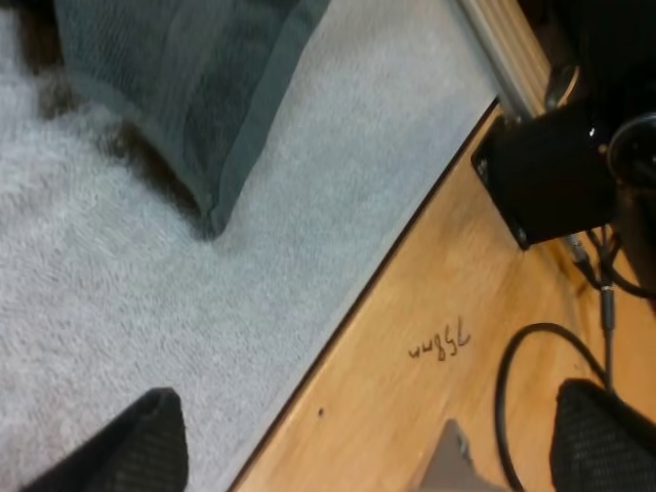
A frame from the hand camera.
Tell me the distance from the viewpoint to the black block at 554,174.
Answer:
0.423 m
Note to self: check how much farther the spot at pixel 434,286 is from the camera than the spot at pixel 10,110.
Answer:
0.167 m
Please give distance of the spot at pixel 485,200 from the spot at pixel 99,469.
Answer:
0.421 m
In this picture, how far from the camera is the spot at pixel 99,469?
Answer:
0.071 m
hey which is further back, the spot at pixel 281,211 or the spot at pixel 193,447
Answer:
the spot at pixel 281,211
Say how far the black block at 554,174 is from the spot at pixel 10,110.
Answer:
0.326 m
